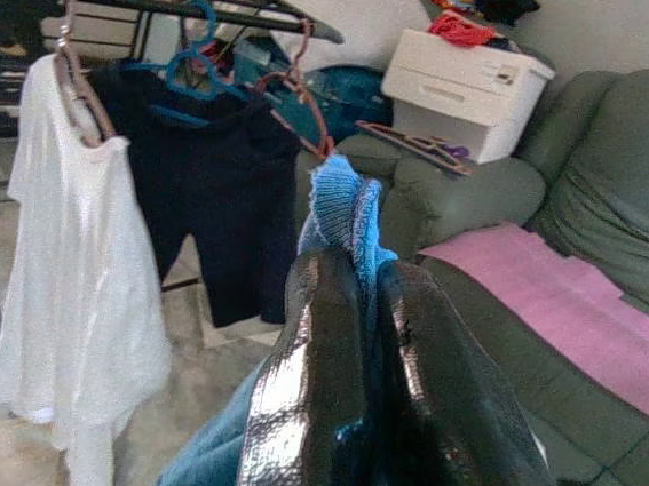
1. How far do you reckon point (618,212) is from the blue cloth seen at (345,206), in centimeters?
129.3
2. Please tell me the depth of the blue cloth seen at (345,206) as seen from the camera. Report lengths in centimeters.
9.7
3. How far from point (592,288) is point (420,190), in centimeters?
47.3
